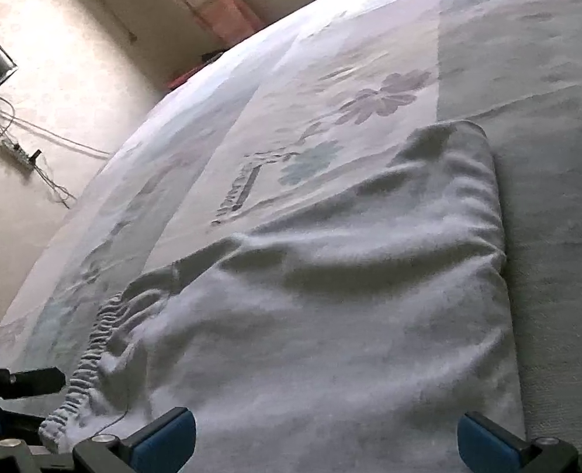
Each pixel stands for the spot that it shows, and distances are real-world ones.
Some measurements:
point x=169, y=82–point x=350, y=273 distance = 3006 mm
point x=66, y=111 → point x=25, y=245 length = 812 mm
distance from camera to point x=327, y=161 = 473 mm
